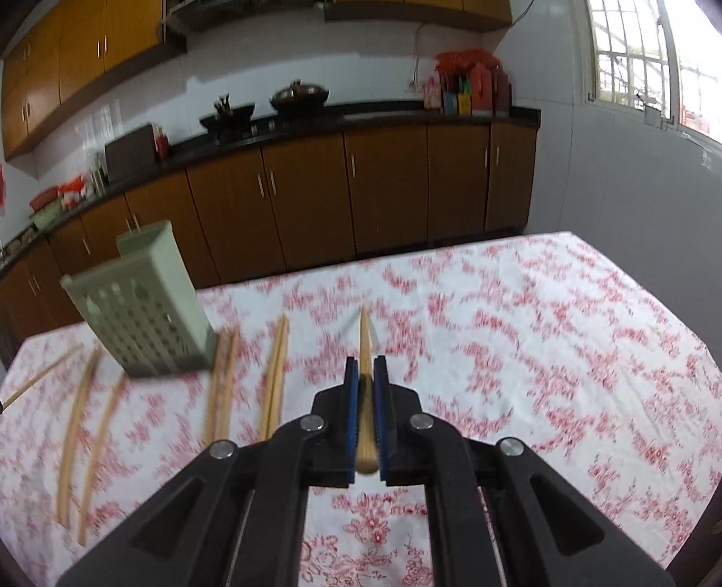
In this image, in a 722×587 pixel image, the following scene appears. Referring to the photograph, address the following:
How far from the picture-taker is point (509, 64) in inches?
51.03

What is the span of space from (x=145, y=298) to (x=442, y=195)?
1528 mm

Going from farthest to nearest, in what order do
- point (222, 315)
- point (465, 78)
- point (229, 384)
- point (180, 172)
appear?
point (465, 78) > point (180, 172) > point (222, 315) > point (229, 384)

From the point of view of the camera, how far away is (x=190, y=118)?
138.3 centimetres

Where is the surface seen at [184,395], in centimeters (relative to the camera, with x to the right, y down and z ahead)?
(-18.0, 10.3, 24.4)

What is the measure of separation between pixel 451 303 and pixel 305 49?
187.4 centimetres

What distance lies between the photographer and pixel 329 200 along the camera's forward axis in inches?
54.47

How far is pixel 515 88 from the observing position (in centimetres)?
135.5

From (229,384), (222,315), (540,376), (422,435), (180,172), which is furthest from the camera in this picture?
(180,172)

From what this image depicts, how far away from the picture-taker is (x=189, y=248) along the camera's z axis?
1.33m

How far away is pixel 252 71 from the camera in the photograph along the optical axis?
1324mm

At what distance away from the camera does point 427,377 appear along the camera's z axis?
251 millimetres

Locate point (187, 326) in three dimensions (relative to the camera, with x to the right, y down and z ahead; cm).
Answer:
(-16.5, 3.1, 24.2)

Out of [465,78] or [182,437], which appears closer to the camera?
[182,437]

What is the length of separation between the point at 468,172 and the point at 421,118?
406 mm

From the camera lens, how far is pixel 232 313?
34.7 centimetres

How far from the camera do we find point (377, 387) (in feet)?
0.32

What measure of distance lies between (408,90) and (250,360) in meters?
1.99

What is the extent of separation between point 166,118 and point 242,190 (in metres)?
0.96

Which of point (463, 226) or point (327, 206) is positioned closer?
point (327, 206)

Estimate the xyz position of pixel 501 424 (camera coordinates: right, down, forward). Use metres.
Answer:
(0.113, 0.106, 0.200)

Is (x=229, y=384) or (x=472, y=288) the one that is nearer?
(x=229, y=384)

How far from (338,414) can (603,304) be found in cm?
39.9
